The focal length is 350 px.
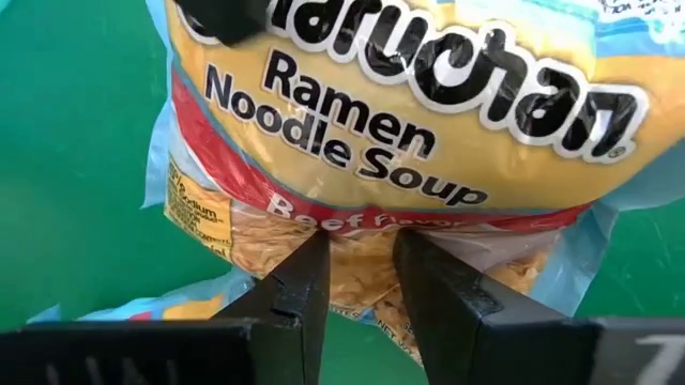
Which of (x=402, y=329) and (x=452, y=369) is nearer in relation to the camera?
(x=452, y=369)

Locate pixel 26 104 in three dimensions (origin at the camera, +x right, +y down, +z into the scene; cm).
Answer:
(-14.4, -4.1, 15.9)

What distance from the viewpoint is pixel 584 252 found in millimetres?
91

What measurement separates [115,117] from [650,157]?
0.170m

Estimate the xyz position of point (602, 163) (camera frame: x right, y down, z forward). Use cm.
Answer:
(4.7, -0.6, 6.3)

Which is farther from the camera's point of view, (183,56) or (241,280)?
(241,280)

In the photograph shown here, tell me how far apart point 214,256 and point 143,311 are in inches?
1.36

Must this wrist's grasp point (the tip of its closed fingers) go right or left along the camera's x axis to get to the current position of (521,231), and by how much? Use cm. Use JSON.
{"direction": "right", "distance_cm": 3.4}

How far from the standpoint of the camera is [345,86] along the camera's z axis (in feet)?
0.207

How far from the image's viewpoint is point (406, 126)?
0.210 ft

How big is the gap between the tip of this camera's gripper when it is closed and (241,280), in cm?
4.6

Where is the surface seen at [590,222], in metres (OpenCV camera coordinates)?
(0.064, 0.008, 0.090)

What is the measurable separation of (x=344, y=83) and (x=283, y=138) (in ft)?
0.059

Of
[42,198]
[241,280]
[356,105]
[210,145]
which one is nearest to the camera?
[356,105]

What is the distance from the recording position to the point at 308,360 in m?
0.066

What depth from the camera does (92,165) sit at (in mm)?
144

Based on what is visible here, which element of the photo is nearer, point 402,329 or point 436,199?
point 436,199

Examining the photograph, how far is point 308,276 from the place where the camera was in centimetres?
7.5

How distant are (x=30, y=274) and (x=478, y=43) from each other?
19.2 centimetres

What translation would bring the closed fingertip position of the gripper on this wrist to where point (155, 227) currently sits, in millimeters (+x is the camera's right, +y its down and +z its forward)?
(-81, -6, 22)

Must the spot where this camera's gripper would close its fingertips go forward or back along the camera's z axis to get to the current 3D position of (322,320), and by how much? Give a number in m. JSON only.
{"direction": "back", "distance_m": 0.027}

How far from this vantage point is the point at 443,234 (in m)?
0.093

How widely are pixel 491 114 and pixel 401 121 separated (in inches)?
0.61

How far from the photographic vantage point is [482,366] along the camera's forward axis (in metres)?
0.062

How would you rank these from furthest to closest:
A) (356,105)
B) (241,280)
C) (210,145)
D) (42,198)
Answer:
(42,198) → (241,280) → (210,145) → (356,105)

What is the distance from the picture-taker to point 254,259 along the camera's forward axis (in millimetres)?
102

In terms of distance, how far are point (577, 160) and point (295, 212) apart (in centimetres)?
6.0
